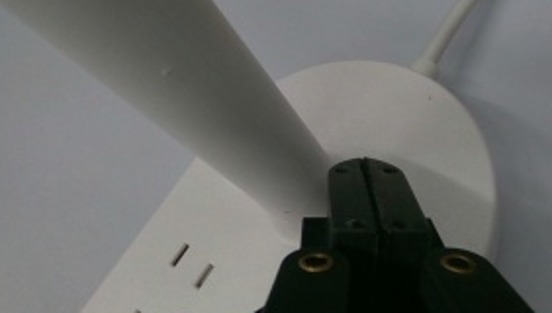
Quick check: how far is the stem seen at [147, 36] from pixel [353, 18]?
A) 25 cm
B) 15 cm
=> B
Distance of the stem seen at [147, 36] from the lens?
A) 3 cm
B) 6 cm
=> B
Tell me the distance from the camera to pixel [0, 200].
A) 16 cm
B) 40 cm
C) 25 cm
=> C
Which is nearer to us in this shot, pixel [353, 18] or pixel [551, 120]?
A) pixel [551, 120]
B) pixel [353, 18]
=> A
Is pixel [470, 161] further away from the camera than pixel [435, 290]?
A) Yes
B) No
=> A
